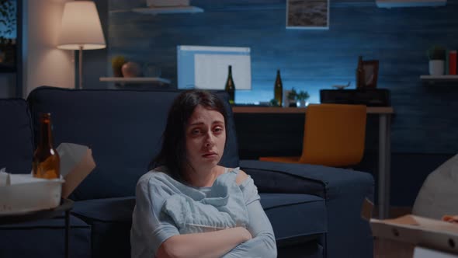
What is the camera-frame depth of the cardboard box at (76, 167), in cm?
140.1
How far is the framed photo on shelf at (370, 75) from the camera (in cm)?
452.3
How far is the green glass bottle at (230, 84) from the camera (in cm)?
475.0
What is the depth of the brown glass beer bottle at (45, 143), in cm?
133.0
